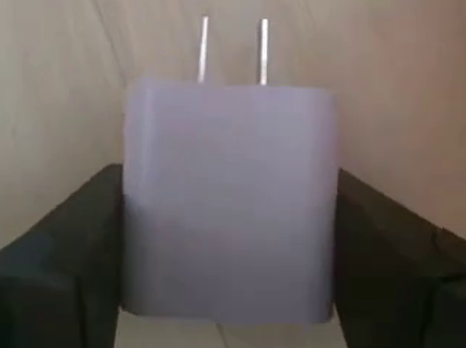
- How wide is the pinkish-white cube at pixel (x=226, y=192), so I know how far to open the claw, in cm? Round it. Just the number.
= 4
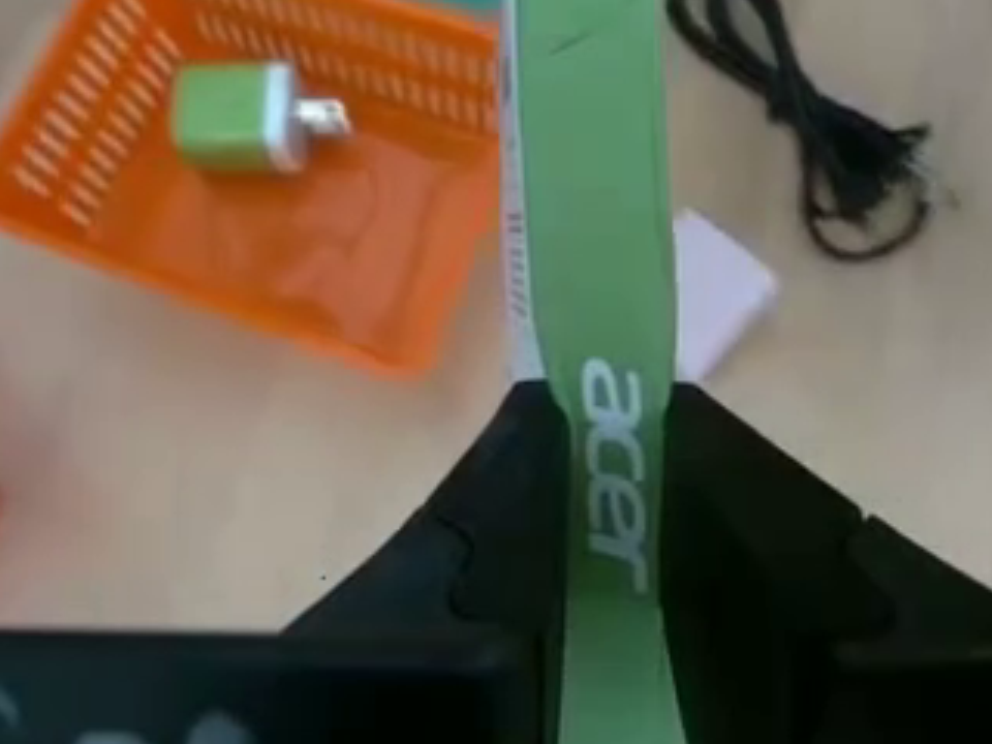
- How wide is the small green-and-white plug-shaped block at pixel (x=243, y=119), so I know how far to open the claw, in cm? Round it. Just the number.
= 4
